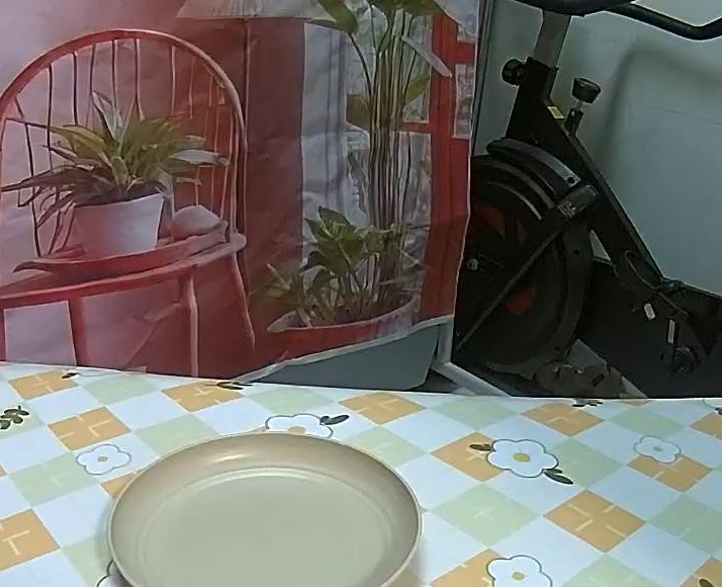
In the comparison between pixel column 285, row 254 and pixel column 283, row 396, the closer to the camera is pixel column 283, row 396.
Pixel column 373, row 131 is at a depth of 132 centimeters.
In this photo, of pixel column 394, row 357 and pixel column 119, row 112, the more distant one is pixel column 394, row 357.
